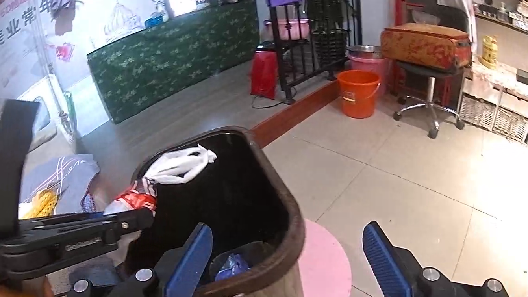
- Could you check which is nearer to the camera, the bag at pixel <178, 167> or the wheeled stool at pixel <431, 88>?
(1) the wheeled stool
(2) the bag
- 2
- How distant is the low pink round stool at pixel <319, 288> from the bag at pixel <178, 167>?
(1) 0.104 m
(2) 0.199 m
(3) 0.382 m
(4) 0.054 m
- 3
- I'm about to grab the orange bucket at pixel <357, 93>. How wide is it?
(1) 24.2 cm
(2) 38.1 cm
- 1
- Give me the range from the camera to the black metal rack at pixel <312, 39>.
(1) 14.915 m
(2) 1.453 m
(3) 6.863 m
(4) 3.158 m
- 2
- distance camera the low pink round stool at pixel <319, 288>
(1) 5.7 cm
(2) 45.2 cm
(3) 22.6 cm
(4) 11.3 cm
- 2
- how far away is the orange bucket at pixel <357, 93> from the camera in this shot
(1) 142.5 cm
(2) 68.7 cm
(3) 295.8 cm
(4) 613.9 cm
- 1
